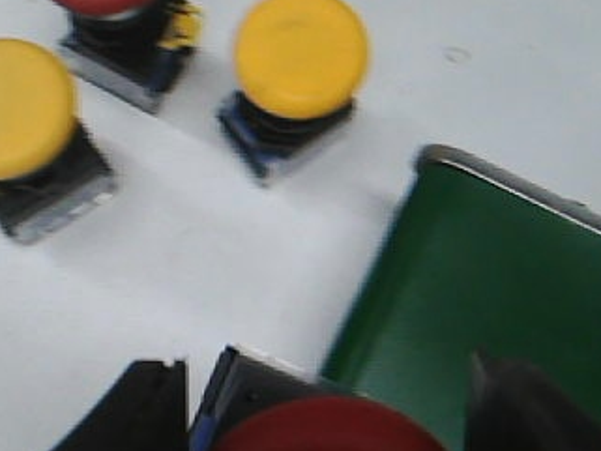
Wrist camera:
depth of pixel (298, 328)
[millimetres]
307mm
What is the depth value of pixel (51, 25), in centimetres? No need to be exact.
33cm
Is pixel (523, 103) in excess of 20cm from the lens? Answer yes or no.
Yes
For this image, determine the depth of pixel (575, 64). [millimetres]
335mm
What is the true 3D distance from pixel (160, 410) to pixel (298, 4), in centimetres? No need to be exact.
17cm
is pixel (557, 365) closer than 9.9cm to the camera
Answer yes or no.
No
